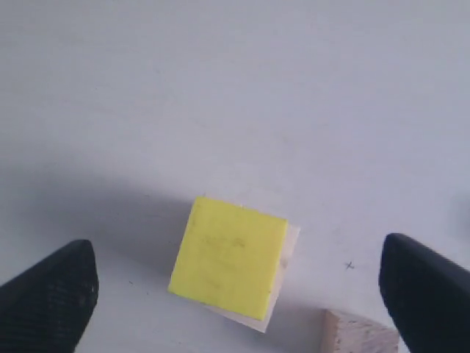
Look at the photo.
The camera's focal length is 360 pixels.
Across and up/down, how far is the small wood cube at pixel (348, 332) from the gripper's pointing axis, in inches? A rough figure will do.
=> 4 inches right, 6 inches down
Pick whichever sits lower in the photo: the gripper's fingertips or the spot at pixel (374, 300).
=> the spot at pixel (374, 300)
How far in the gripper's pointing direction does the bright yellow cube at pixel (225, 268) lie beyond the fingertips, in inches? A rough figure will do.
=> roughly 3 inches
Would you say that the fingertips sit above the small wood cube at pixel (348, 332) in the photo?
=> yes
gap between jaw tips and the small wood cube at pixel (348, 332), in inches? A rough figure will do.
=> roughly 9 inches
